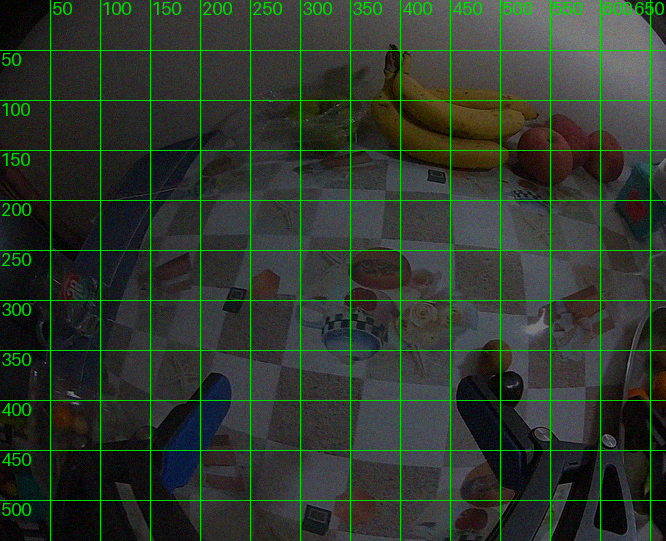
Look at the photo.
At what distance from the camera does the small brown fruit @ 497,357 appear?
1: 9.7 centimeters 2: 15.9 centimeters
2
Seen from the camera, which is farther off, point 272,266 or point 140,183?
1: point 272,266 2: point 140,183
2
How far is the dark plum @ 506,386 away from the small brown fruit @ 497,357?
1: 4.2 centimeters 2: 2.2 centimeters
2
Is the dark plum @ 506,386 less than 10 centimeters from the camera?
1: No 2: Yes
1
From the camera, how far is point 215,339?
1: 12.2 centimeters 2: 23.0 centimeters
2
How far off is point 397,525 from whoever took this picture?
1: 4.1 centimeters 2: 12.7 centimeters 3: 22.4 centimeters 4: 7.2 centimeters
2
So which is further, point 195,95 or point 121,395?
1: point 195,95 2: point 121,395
1
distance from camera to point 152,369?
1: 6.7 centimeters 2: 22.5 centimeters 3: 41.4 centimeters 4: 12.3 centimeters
2
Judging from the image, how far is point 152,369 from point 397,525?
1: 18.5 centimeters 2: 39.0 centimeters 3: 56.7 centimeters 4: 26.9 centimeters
4
